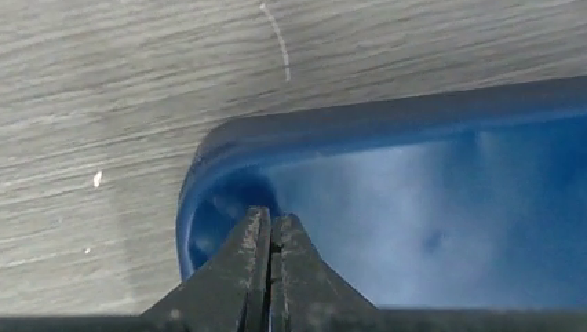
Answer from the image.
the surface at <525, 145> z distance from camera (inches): 6.3
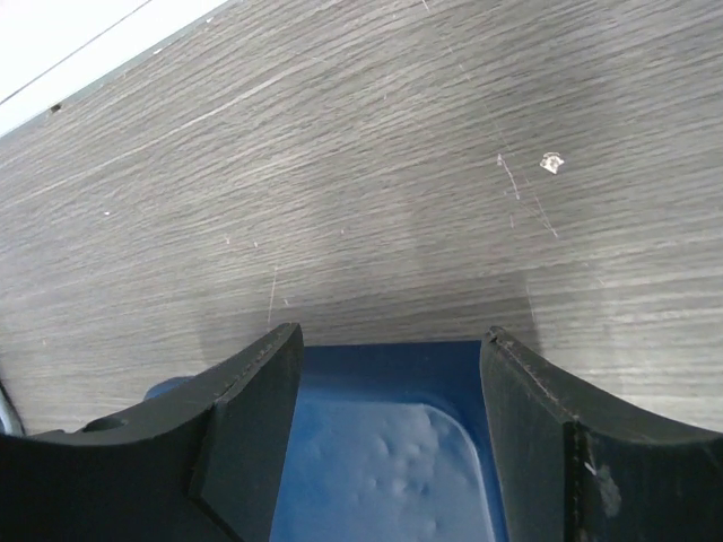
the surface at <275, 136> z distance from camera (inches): 9.6
